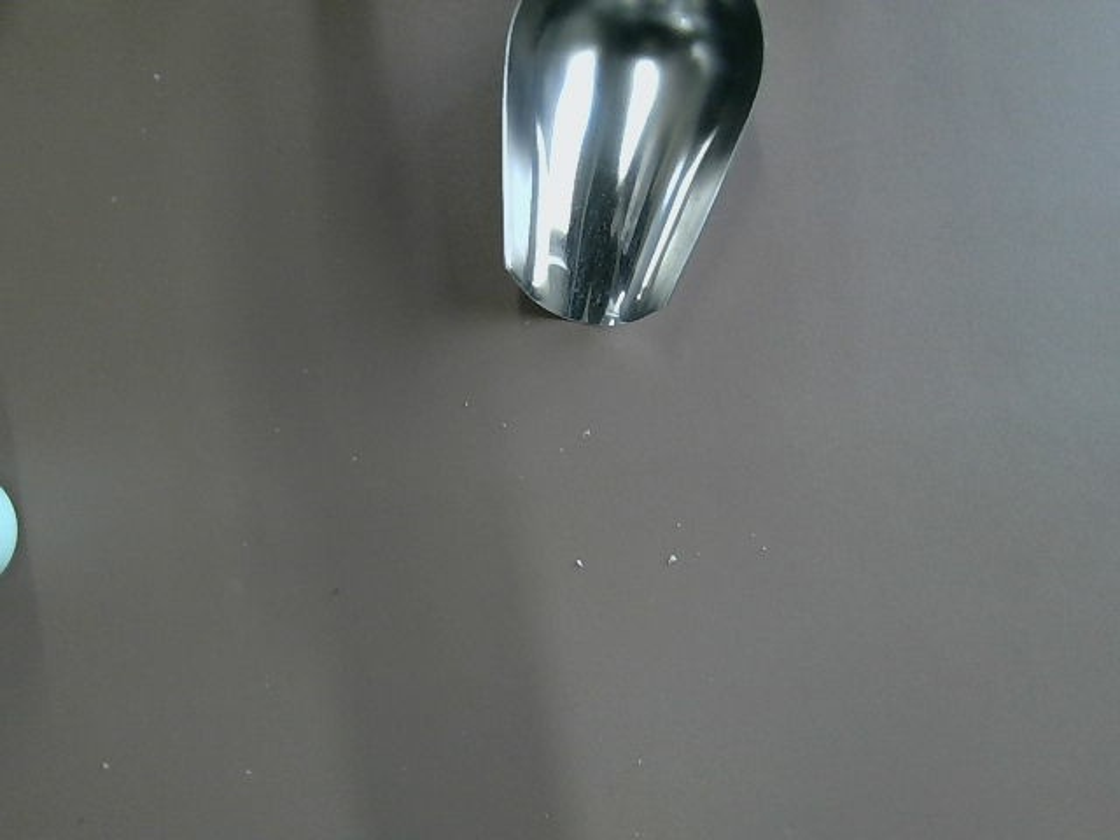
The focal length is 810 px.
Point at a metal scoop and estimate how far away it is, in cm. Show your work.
Position in the image: (627, 91)
Edges: (504, 162), (728, 162)
Apparent size = 728 − 504 = 224 px
Physical size ≈ 8.5 cm
Depth = focal length × physical size ÷ apparent size = 810 × 8.5 ÷ 224 = 30.7 cm
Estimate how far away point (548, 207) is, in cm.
31.9
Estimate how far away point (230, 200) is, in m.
0.35
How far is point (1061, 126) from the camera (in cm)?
32.8
